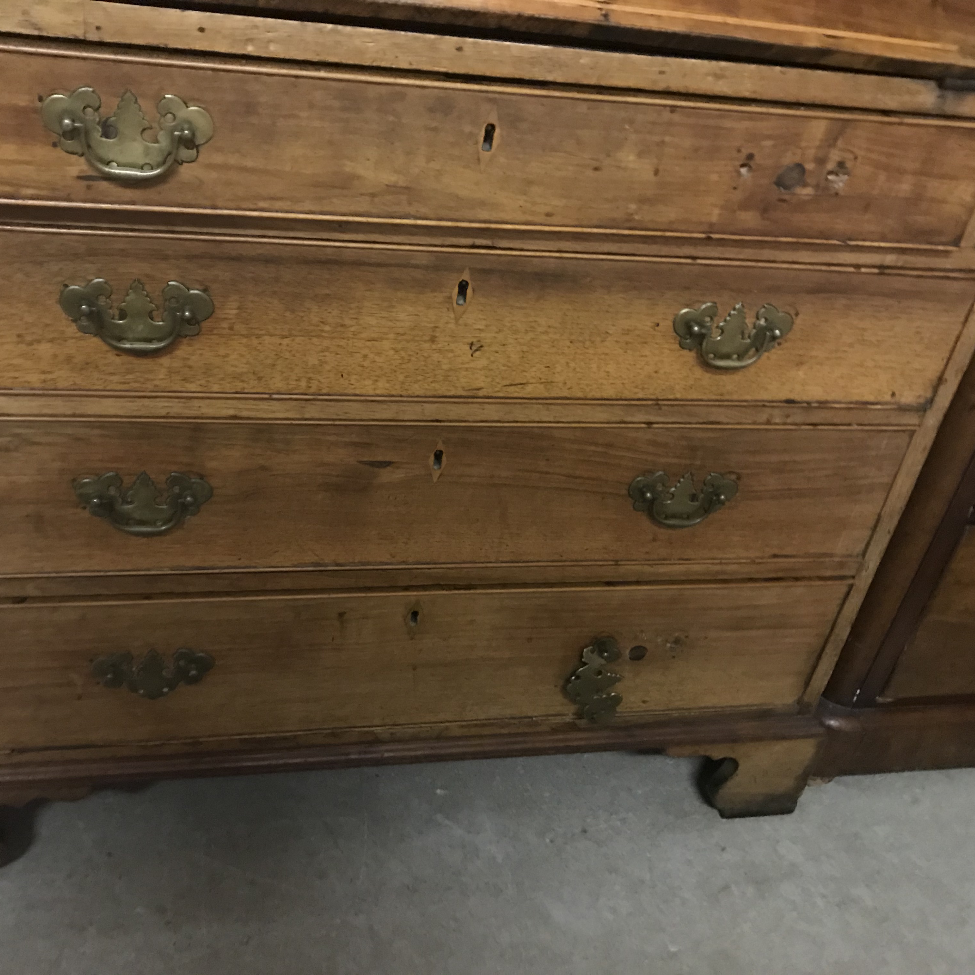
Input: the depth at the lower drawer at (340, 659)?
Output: Approx. 92.3 cm
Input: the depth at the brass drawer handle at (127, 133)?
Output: Approx. 68.0 cm
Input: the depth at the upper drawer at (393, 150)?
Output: Approx. 71.3 cm
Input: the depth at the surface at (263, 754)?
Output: Approx. 95.8 cm
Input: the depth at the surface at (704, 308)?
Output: Approx. 80.3 cm
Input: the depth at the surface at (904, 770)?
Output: Approx. 118.8 cm
